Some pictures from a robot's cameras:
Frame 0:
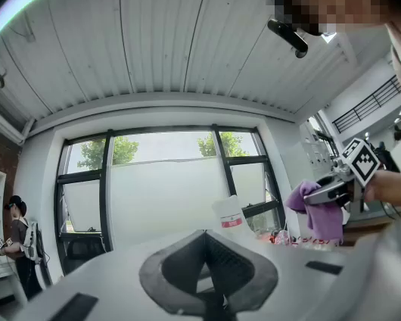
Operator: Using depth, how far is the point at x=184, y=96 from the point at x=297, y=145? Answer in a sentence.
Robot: The distance of the point at x=184, y=96 from the point at x=297, y=145 is about 1.75 m.
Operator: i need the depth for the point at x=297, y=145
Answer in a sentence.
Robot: The distance from the camera to the point at x=297, y=145 is 1.34 m.
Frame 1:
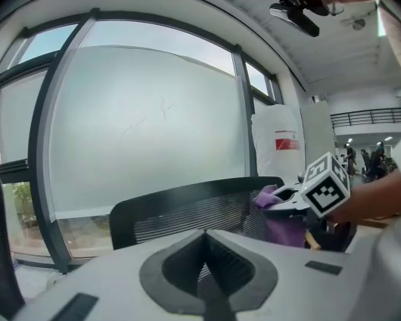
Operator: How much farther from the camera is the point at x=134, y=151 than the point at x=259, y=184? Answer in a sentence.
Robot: Depth-wise, the point at x=134, y=151 exceeds the point at x=259, y=184 by 0.36 m.
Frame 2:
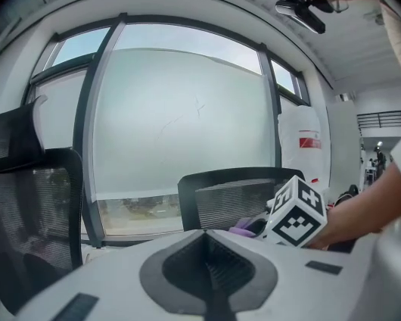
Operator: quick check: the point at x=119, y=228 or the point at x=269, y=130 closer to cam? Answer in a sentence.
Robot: Of the point at x=119, y=228 and the point at x=269, y=130, nearest the camera position is the point at x=119, y=228.
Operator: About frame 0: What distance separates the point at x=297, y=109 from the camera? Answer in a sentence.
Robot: From the lens, the point at x=297, y=109 is about 2.15 m away.
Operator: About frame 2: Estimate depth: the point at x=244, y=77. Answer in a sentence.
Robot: The depth of the point at x=244, y=77 is 1.02 m.
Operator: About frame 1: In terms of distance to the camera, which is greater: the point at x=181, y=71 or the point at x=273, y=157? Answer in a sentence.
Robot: Checking the point at x=181, y=71 against the point at x=273, y=157, the farther from the camera turns out to be the point at x=181, y=71.
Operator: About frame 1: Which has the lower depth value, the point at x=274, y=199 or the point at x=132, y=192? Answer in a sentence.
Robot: Between the point at x=274, y=199 and the point at x=132, y=192, the one closer to the camera is the point at x=274, y=199.
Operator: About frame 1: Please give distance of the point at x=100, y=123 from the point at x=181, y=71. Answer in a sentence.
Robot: The distance separating the point at x=100, y=123 and the point at x=181, y=71 is roughly 0.75 m.
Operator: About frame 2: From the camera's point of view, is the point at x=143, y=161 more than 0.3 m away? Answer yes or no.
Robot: Yes
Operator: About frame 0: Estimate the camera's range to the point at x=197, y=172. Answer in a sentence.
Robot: Judging by eye, the point at x=197, y=172 is 1.60 m from the camera.
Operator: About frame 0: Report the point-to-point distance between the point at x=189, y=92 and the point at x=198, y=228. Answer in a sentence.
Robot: The real-world distance between the point at x=189, y=92 and the point at x=198, y=228 is approximately 1.91 m.
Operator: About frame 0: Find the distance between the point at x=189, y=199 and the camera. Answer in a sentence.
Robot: Looking through the camera, the point at x=189, y=199 is about 1.43 m away.
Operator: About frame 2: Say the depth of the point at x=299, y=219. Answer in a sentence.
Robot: The camera's distance to the point at x=299, y=219 comes out to 0.10 m.
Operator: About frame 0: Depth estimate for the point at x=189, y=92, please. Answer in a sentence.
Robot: The distance between the lens and the point at x=189, y=92 is 1.59 m.
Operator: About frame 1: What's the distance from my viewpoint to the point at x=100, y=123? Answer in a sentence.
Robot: The distance between the lens and the point at x=100, y=123 is 0.57 m.
